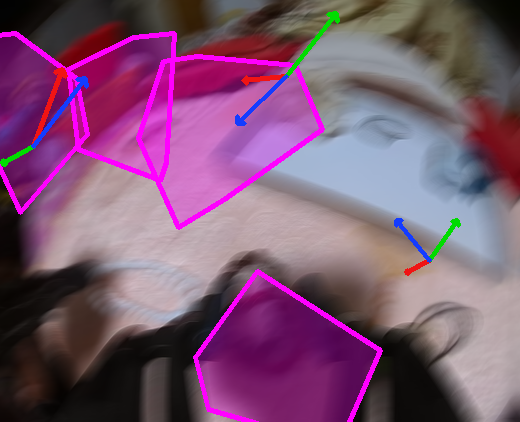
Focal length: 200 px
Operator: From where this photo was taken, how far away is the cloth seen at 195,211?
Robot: 181 mm
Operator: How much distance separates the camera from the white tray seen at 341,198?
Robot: 135 mm
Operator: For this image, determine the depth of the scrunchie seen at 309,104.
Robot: 201 mm
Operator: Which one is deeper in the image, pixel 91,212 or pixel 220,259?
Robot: Pixel 91,212
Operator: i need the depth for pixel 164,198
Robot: 195 mm
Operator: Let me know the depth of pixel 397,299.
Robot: 120 mm
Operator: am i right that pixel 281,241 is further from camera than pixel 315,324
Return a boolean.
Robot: True
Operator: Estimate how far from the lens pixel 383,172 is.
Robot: 175 mm
